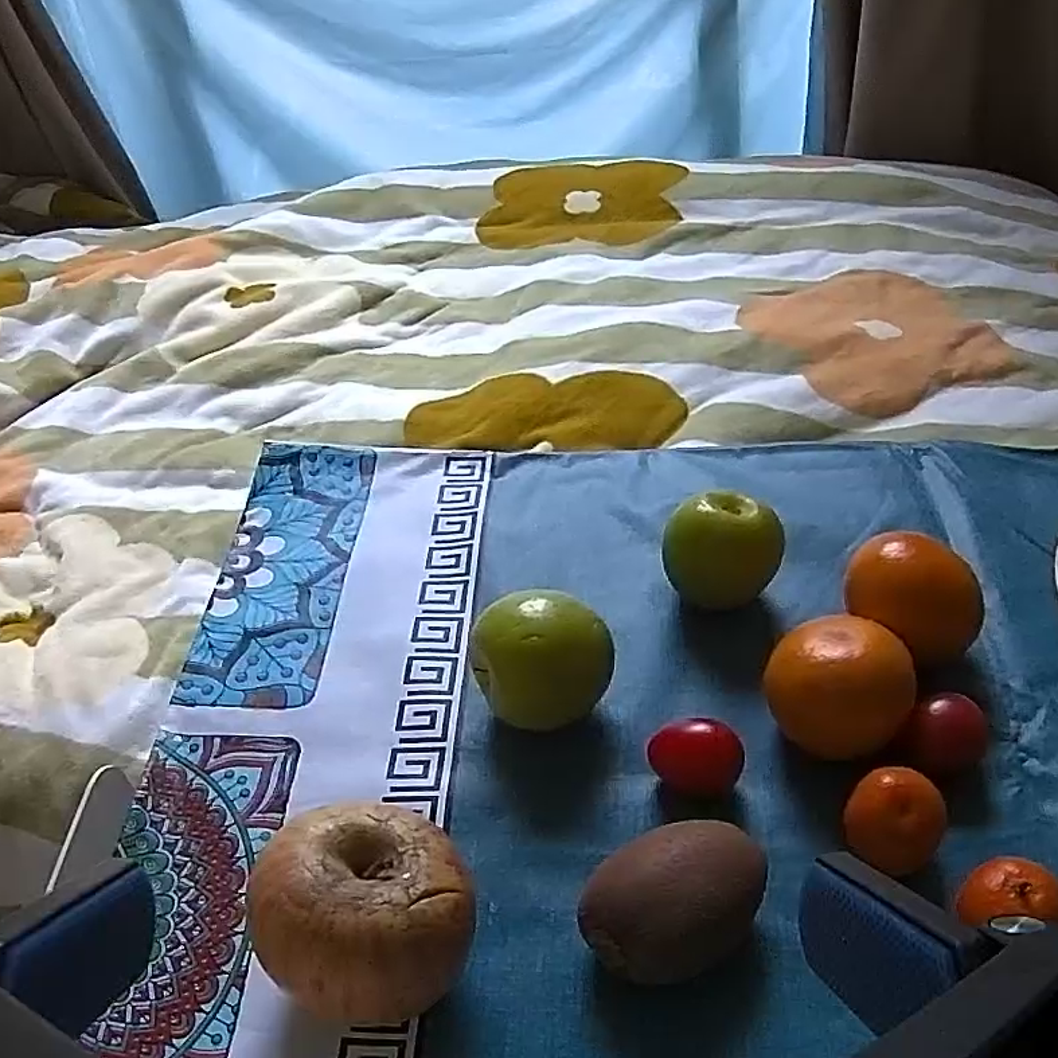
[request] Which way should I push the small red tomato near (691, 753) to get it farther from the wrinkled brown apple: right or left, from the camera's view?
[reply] right
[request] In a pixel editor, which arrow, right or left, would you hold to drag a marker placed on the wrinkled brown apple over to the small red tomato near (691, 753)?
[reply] right
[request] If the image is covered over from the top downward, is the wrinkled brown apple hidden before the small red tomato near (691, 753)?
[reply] no
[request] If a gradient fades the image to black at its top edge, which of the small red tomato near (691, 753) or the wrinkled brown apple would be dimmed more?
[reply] the small red tomato
